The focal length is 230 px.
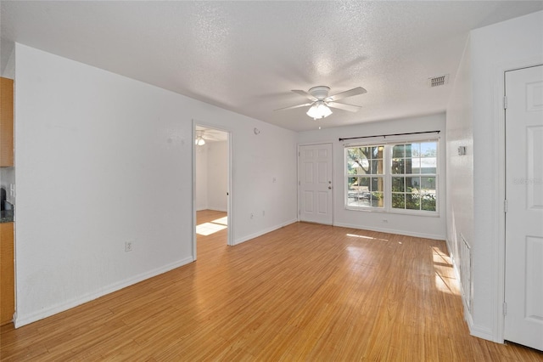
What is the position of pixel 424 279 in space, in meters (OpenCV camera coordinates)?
(1.96, 1.25, 2.98)

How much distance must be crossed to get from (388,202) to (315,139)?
93.0 inches

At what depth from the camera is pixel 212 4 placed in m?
1.59

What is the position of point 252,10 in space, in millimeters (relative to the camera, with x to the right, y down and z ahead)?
(-135, -1203, 1646)

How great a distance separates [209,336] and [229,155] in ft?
9.95

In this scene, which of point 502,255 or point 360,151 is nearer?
point 502,255

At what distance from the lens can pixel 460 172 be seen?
8.63ft

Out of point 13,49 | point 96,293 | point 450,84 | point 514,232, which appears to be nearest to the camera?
point 514,232

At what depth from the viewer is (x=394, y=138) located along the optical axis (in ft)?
16.7

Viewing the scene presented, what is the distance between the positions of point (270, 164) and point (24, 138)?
3.99 m

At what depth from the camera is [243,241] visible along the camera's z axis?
4574 millimetres

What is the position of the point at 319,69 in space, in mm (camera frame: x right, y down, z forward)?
(526, -1224, 2553)

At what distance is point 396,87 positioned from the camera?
313 cm

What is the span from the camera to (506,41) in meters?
1.80

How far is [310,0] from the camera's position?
1.55 meters

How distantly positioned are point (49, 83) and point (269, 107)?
2.80 meters

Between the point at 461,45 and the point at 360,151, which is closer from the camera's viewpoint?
the point at 461,45

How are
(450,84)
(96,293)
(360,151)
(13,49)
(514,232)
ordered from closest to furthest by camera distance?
(514,232)
(13,49)
(96,293)
(450,84)
(360,151)

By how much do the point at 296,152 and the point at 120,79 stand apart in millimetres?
4476

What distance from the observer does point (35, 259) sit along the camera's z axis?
7.13ft

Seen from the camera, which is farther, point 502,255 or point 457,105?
point 457,105

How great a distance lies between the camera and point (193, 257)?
3598 millimetres

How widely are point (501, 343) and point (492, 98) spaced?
1922mm
